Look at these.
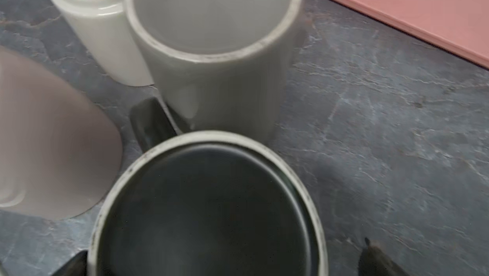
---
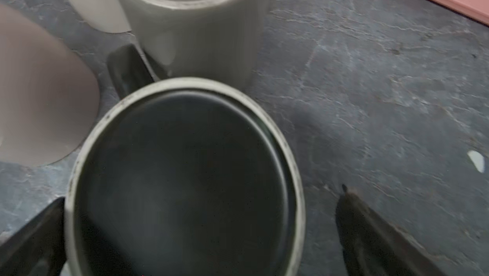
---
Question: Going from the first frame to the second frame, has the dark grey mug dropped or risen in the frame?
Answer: risen

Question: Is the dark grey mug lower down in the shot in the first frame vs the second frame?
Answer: yes

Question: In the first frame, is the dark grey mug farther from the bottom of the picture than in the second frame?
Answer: no

